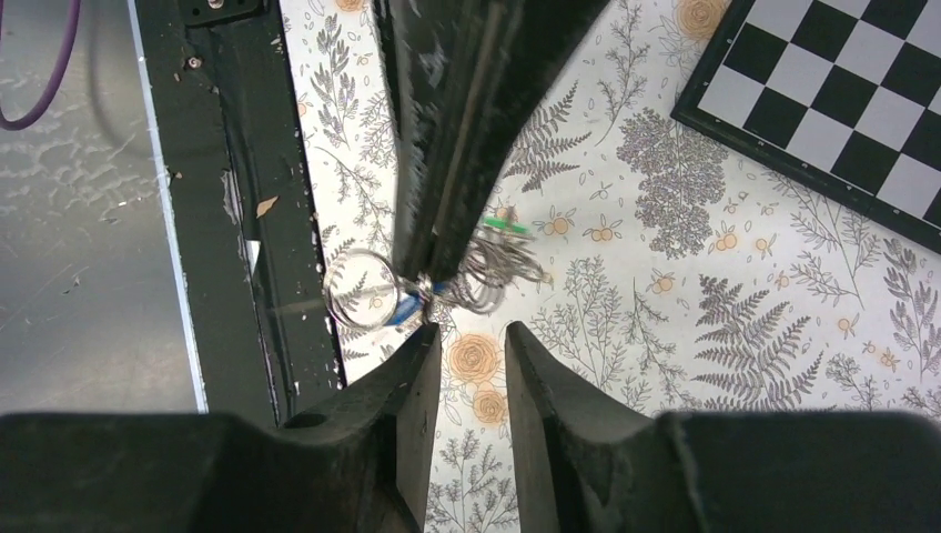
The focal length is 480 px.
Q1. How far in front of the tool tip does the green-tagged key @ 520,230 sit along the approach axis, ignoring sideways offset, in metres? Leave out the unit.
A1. 0.193

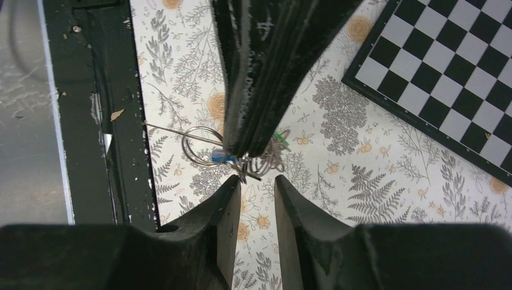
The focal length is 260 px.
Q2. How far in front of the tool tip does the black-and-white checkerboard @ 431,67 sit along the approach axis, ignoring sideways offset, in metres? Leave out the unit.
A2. 0.247

